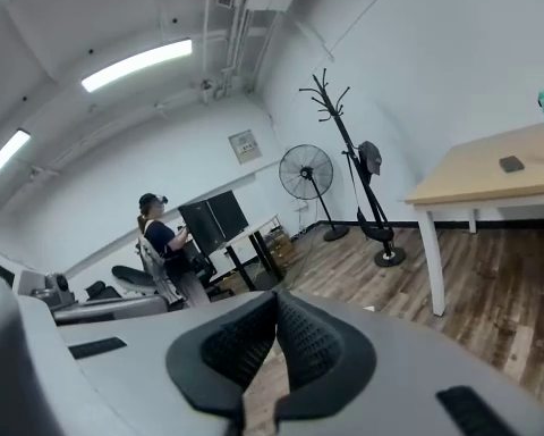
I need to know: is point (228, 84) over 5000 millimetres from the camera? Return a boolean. false
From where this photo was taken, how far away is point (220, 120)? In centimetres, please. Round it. Roughly 307 centimetres from the viewpoint.
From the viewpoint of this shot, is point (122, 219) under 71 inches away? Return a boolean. false
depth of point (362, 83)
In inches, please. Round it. That's 56 inches.
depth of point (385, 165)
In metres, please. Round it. Looks like 1.71 metres.
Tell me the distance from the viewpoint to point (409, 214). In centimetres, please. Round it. 170 centimetres from the camera.
